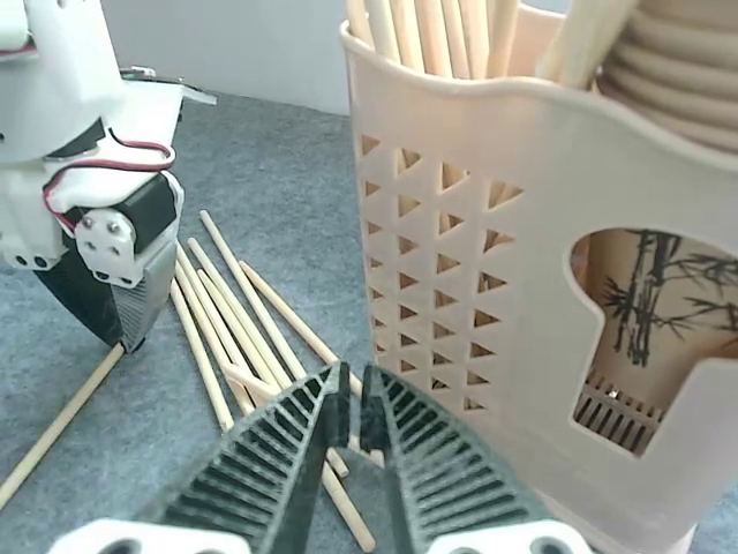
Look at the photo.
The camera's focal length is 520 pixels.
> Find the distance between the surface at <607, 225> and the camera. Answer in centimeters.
Roughly 11.9 centimeters.
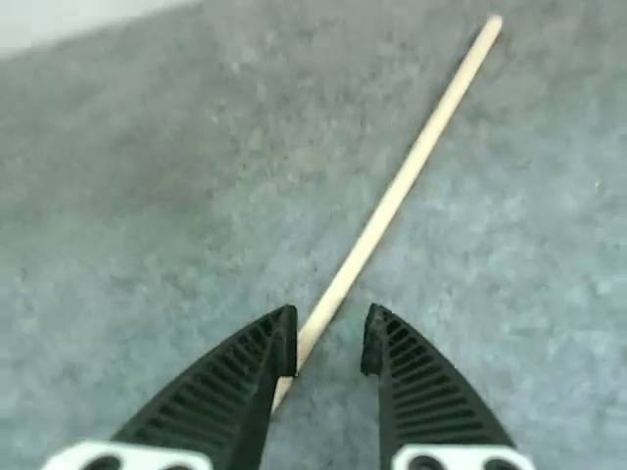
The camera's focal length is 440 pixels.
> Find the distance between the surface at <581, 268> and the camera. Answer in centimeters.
Roughly 12.4 centimeters.
